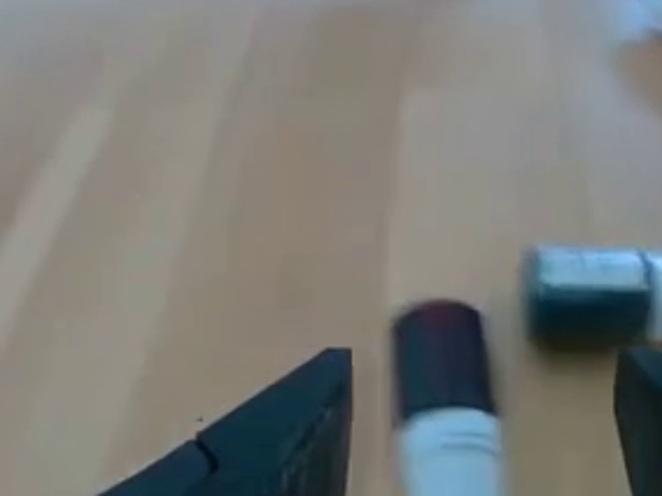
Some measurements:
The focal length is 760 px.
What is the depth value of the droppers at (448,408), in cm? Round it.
13 cm.
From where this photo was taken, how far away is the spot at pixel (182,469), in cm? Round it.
7 cm.
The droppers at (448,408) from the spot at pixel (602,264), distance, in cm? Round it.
4 cm.
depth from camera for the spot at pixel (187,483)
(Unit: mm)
67 mm.
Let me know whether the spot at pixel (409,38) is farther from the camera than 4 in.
Yes.
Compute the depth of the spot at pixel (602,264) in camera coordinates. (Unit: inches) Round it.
6 in.
